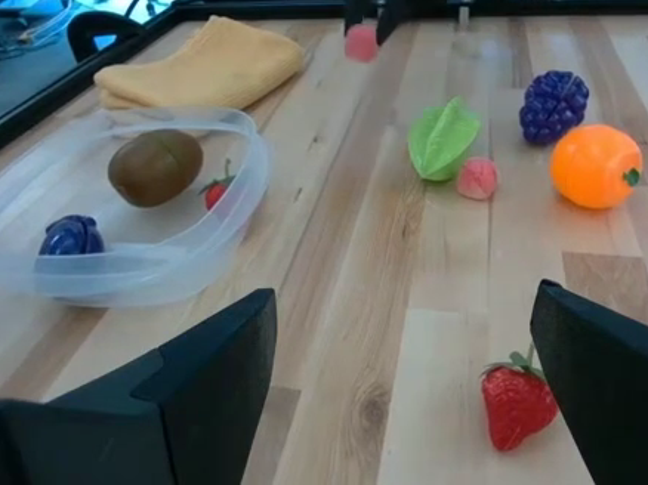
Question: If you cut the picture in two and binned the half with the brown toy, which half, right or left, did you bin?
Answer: left

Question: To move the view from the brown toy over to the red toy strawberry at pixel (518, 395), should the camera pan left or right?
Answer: right

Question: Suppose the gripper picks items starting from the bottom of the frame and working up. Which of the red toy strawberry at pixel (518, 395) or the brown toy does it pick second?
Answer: the brown toy

